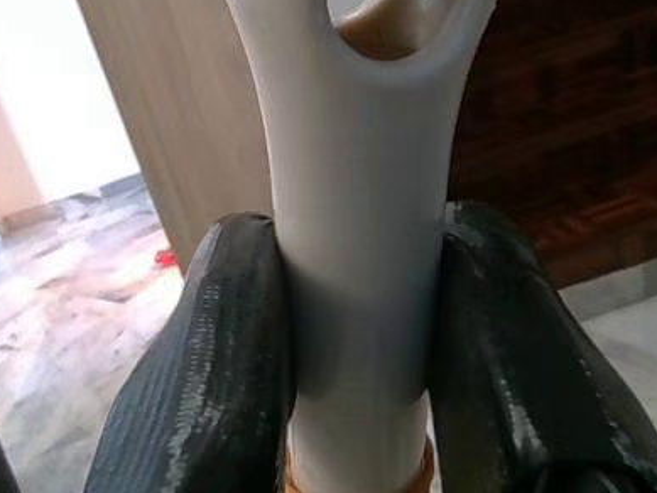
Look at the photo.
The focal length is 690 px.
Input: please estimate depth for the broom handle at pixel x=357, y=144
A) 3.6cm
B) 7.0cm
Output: B) 7.0cm
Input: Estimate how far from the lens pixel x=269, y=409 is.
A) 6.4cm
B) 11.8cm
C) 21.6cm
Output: A) 6.4cm
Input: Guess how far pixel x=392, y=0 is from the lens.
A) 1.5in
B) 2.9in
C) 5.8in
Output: B) 2.9in
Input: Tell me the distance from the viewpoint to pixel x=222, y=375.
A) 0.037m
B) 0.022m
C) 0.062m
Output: C) 0.062m
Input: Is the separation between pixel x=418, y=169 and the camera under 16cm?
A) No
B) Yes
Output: B) Yes
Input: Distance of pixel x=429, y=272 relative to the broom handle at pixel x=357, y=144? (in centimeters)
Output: 2.0cm
